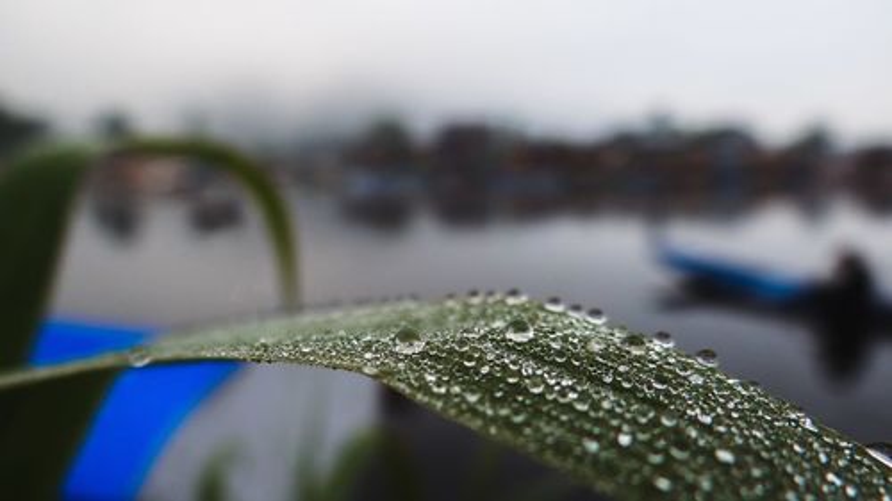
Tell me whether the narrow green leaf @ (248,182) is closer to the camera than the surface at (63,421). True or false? False.
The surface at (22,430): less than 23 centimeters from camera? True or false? False.
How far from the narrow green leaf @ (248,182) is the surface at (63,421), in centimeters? 12.6 centimeters
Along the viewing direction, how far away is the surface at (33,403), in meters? Looks like 0.334 meters.
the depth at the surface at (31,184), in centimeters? The camera is 34.9 centimeters from the surface at (31,184).
